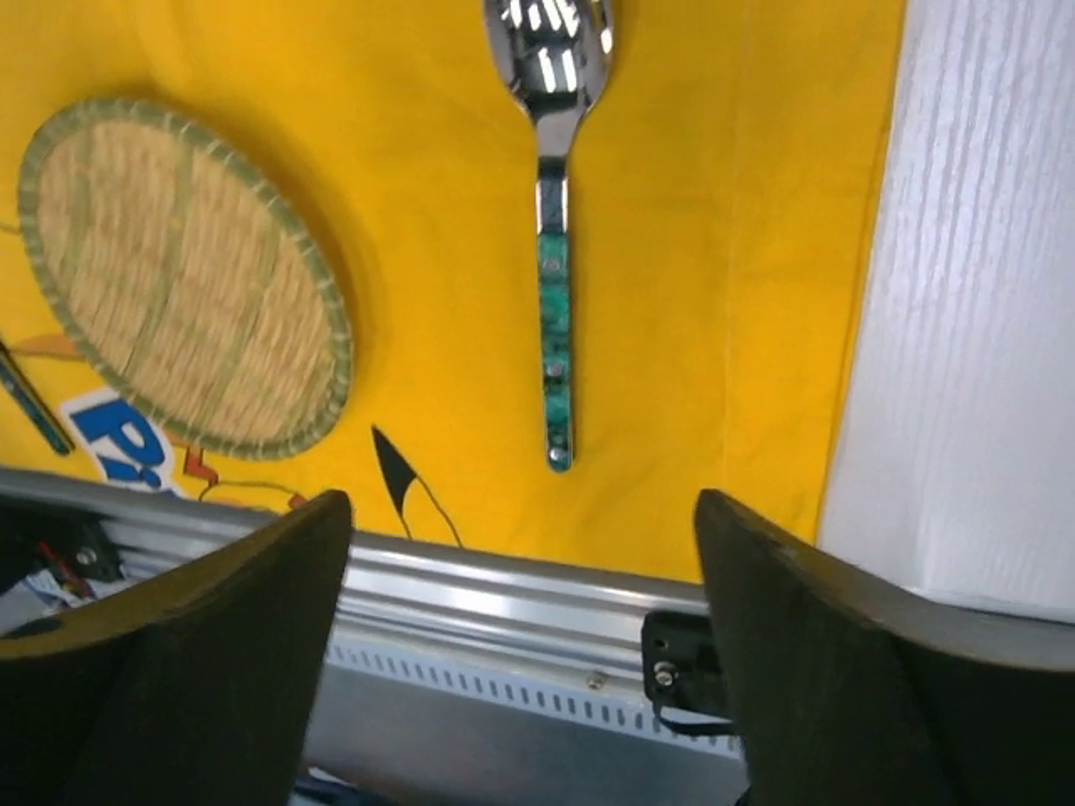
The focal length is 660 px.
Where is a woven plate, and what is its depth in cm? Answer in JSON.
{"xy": [185, 277], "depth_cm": 32.6}
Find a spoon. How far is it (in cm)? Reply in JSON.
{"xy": [555, 252], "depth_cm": 24.6}
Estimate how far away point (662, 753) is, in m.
0.413
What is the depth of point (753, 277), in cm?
23.6
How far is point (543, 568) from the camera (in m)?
0.361
